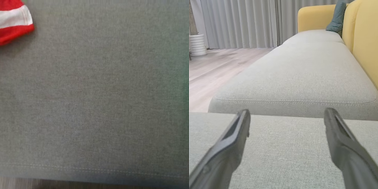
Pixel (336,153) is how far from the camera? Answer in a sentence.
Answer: The camera is 8.3 centimetres from pixel (336,153).
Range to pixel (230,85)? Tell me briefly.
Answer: Maybe 64.2 centimetres.
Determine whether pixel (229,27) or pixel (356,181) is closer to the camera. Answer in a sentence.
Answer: Pixel (356,181) is nearer.
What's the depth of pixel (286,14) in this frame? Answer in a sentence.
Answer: It's 351.2 centimetres away.
